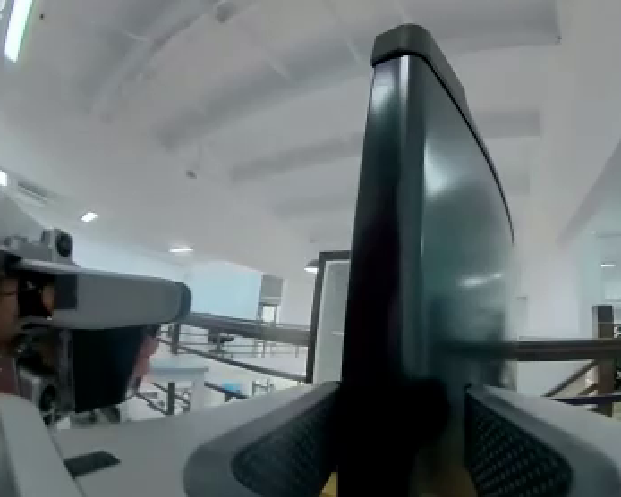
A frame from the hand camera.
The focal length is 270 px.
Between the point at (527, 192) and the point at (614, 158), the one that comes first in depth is the point at (614, 158).
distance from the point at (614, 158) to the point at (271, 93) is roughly three hundred fifty-nine centimetres
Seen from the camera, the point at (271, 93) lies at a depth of three hundred twenty-three centimetres.
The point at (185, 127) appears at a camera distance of four hundred six centimetres.
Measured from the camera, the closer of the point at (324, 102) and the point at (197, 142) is the point at (324, 102).
